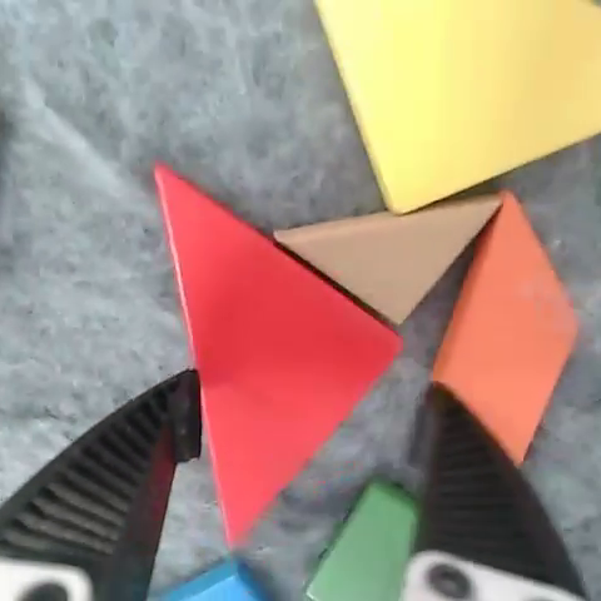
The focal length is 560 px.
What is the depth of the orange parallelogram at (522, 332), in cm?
12.6
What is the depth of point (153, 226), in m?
0.129
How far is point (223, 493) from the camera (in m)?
0.142
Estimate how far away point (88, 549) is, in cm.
7.9
